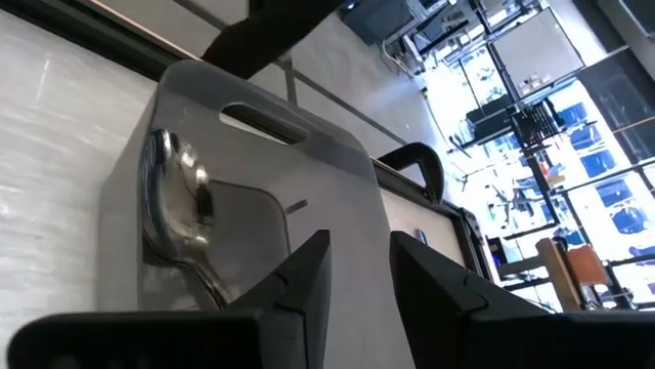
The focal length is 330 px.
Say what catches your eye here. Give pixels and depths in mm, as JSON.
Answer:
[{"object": "dark shiny spoon", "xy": [168, 200], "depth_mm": 159}]

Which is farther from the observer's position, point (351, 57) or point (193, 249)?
point (351, 57)

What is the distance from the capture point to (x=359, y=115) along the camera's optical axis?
2.247 meters

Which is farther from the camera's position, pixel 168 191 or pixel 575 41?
pixel 575 41

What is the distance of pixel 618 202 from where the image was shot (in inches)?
103.85

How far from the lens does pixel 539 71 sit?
119.91 inches

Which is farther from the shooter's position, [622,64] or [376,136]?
[622,64]

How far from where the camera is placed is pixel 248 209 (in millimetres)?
228

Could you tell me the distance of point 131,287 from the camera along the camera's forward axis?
149mm

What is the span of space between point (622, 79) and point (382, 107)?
2.062 m

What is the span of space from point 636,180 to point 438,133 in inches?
64.81

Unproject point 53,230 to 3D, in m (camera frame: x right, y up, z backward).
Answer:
(-0.122, -0.018, -0.144)

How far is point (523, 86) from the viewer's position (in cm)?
311.4

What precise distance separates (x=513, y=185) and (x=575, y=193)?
1.592 feet

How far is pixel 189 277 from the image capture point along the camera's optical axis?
0.573 feet

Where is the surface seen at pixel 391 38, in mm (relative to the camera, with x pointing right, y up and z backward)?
(589, 1445, -3198)

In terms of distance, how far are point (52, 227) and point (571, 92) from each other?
3702 millimetres

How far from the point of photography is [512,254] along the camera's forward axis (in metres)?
2.253
